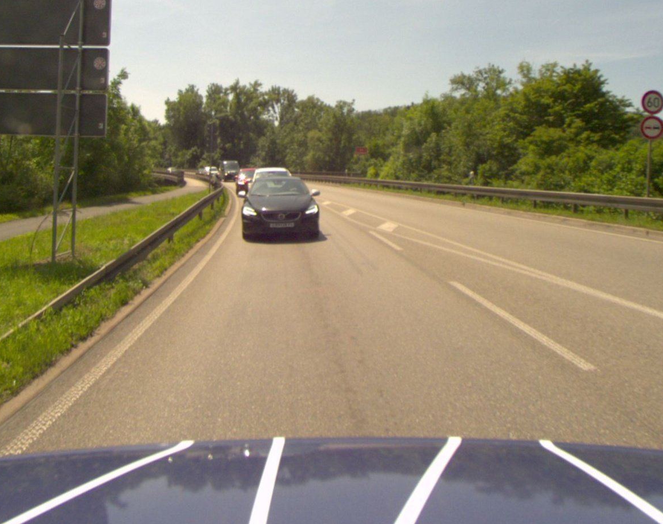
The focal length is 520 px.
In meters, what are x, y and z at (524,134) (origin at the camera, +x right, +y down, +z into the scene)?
(9.25, -6.33, 25.76)

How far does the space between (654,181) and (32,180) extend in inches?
865

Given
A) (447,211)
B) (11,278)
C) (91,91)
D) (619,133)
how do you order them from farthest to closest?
(619,133), (447,211), (91,91), (11,278)

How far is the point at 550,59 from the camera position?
31.3 m

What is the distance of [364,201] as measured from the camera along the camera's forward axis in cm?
2517

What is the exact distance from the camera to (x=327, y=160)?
70278 millimetres

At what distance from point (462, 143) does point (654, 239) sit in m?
18.3

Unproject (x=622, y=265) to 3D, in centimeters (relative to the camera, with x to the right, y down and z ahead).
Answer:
(470, -2, 918)

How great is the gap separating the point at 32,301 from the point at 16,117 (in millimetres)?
3884

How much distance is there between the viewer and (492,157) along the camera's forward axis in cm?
2672

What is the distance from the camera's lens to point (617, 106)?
83.4 feet

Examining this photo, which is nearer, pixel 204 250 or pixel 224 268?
pixel 224 268

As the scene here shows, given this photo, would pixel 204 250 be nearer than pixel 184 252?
No

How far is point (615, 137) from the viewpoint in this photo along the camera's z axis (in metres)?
22.8

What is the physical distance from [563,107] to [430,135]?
36.6 ft

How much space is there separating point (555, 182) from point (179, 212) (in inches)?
537

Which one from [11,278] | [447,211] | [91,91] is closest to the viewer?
[11,278]

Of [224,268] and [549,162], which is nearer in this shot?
[224,268]

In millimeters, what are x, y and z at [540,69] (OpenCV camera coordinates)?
(12503, -11733, 31499)

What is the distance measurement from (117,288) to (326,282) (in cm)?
301

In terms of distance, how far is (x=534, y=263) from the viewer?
9.48 metres

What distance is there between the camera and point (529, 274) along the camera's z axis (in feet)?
28.1

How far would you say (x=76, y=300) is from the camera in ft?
18.5
